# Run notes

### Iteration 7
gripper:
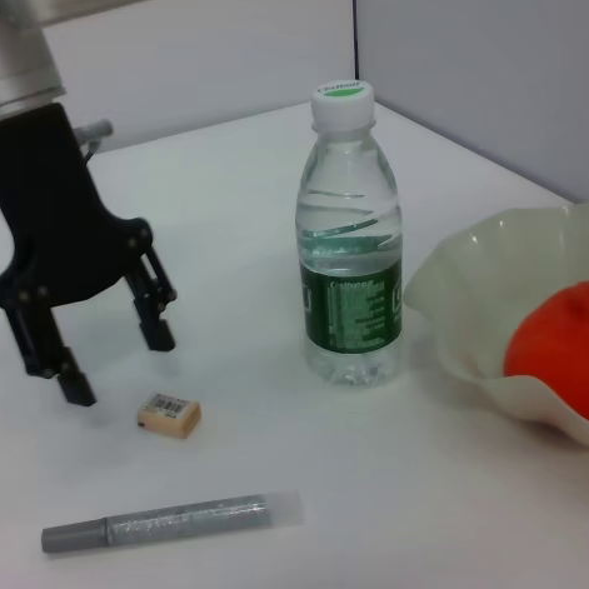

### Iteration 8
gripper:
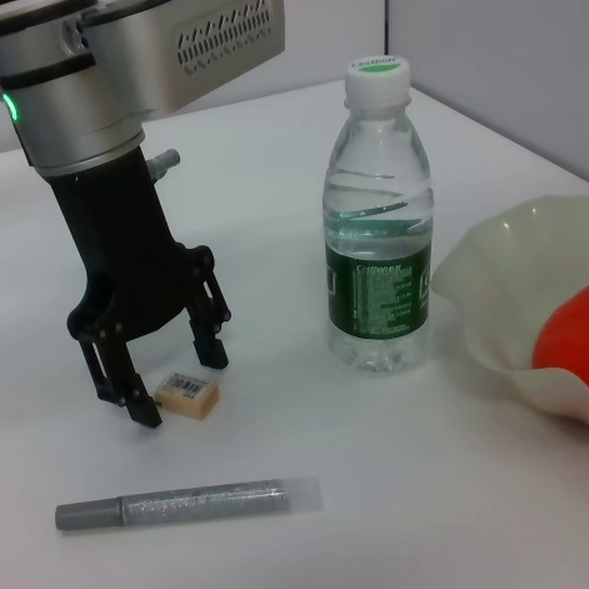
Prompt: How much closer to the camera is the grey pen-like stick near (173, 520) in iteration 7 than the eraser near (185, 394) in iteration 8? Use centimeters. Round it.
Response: 6 centimetres

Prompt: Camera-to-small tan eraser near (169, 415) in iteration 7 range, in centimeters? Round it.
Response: 44 centimetres

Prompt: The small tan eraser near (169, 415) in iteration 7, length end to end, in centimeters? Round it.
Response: 4 centimetres

